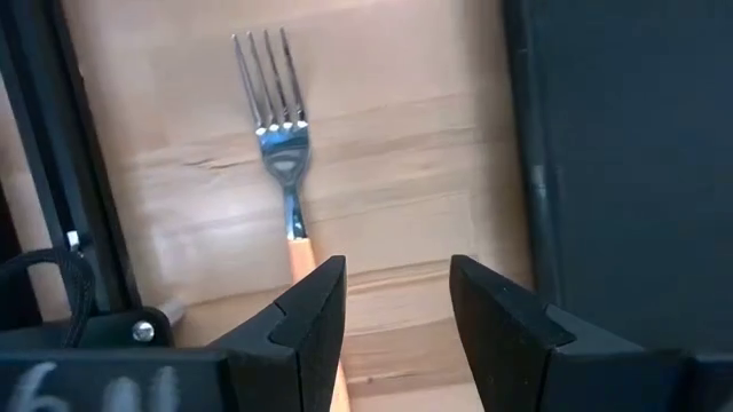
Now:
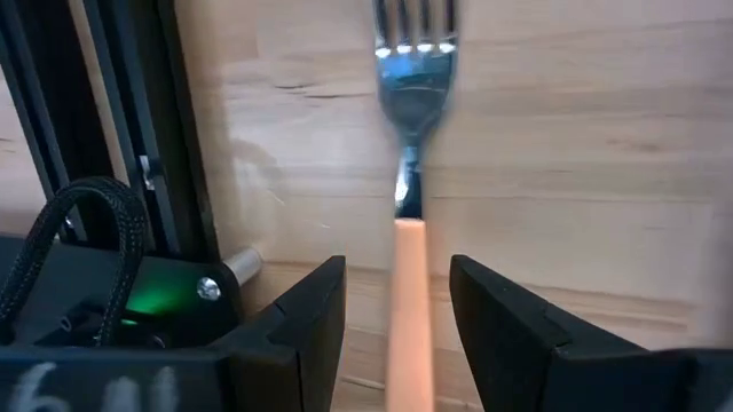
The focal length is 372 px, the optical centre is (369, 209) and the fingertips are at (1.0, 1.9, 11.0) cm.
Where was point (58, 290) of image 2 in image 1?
out of view
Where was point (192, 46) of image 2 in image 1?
[110, 141]
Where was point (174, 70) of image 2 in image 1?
[96, 162]
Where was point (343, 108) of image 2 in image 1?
[237, 172]
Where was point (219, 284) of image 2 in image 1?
[153, 325]
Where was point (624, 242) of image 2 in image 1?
[429, 225]
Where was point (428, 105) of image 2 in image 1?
[296, 162]
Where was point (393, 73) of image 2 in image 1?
[270, 140]
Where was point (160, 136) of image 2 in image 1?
[89, 213]
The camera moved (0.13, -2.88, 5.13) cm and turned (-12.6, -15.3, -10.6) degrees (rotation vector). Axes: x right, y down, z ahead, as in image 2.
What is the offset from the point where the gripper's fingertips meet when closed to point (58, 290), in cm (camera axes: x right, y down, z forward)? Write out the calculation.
Match in image 1: out of view, so can't triangulate
Depth ≈ 16.0 cm
Right of the camera = (x − centre x) × depth ÷ focal length = (58 − 369) × 16.0 ÷ 372 = -13.4 cm
Down from the camera = (y − centre y) × depth ÷ focal length = (290 − 209) × 16.0 ÷ 372 = 3.5 cm
Offset = (right, down, depth) − fingertips = (-13.4, 3.5, 16.0) − (1.0, 1.9, 11.0) = (-14.4, 1.6, 5.0) cm
Between the fingers? no
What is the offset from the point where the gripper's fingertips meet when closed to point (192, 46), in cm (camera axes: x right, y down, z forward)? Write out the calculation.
Match in image 1: (110, 141)
Lens distortion: small
Without the rotation = (110, 141) rotated by (12.6, 15.3, 10.6) degrees = (246, 30)
Shift in x = 246 − 192 = 54 px
Pixels from centre = 246 − 369 = -123 px
Depth = (focal length × move right − pixels from centre × move ahead) ÷ shift = (372 × 0.13 − (-123) × 5.13) ÷ 54 = (48.36 − (-630.99)) ÷ 54 = 679.35 ÷ 54 = 12.6 cm
Right of the camera = (x − centre x) × depth ÷ focal length = (192 − 369) × 12.6 ÷ 372 = -6.0 cm
Down from the camera = (y − centre y) × depth ÷ focal length = (46 − 209) × 12.6 ÷ 372 = -5.5 cm
Offset = (right, down, depth) − fingertips = (-6.0, -5.5, 12.6) − (1.0, 1.9, 11.0) = (-7.0, -7.4, 1.6) cm
Between the fingers? no
